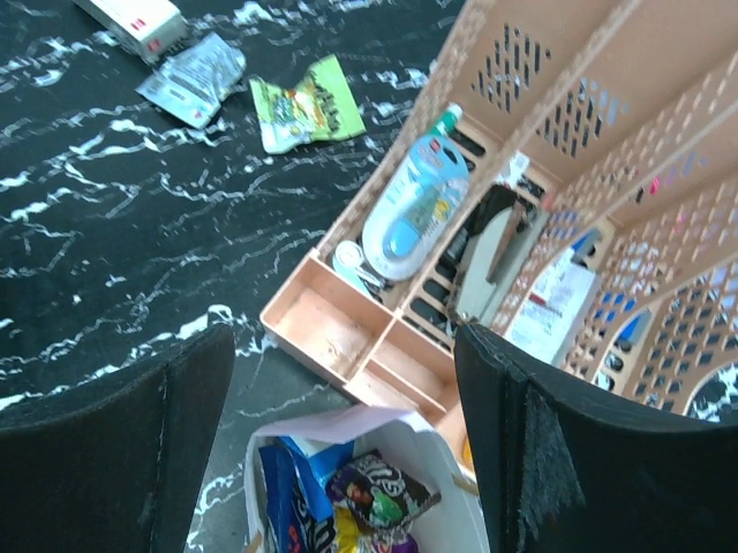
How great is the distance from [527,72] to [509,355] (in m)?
0.378

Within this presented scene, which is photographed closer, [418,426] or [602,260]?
[418,426]

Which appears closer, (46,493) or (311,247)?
(46,493)

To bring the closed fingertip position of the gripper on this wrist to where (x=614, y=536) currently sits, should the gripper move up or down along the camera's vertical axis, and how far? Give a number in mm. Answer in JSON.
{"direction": "down", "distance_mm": 20}

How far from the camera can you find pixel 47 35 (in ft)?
1.502

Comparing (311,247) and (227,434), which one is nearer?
(227,434)

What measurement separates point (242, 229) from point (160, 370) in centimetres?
35.5

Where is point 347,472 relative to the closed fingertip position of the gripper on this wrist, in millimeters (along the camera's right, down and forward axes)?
(-7, 112, 152)

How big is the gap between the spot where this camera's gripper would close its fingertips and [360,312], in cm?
24.5

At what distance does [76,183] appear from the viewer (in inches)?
16.60

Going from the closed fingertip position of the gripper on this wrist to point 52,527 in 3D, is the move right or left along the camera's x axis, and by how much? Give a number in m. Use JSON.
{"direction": "left", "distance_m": 0.036}

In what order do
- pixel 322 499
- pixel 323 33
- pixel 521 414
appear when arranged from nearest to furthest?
1. pixel 521 414
2. pixel 322 499
3. pixel 323 33

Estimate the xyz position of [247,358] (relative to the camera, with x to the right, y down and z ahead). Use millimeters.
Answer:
(-110, 70, 405)

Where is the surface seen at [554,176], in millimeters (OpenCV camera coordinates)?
(201, -113, 493)

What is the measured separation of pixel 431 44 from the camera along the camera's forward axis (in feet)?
1.756

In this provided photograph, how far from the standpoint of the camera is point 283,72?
0.491m

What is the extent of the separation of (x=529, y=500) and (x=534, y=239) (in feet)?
1.259

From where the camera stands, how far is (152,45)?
453 mm

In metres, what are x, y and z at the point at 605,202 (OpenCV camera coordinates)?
(0.178, -0.059, 0.339)

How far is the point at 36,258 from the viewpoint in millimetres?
398

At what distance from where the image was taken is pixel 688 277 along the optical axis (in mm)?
333

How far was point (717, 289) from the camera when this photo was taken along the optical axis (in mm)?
423

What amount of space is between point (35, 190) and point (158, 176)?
4.26 inches

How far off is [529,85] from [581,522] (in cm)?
42.5

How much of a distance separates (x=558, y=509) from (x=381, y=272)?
0.342m

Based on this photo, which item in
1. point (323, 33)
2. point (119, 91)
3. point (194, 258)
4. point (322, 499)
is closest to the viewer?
point (322, 499)

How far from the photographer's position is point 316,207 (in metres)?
0.455
